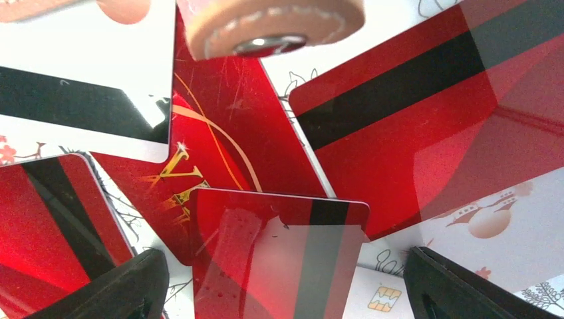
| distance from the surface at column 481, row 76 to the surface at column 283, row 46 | 2.0 inches |
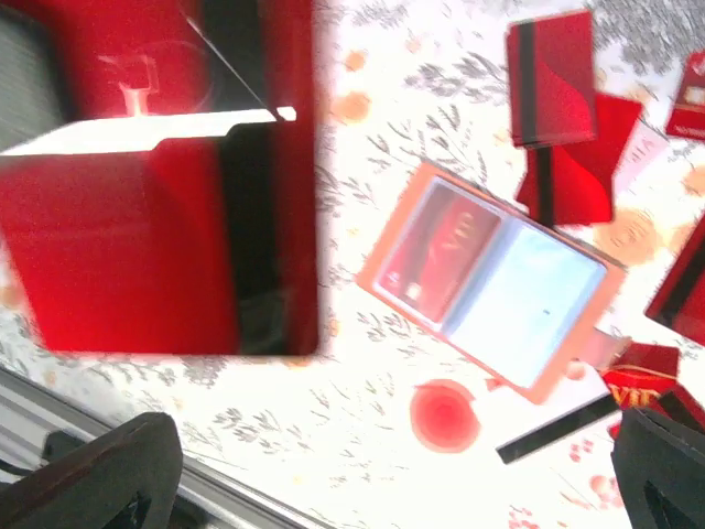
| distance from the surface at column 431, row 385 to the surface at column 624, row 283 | 5.8 inches |
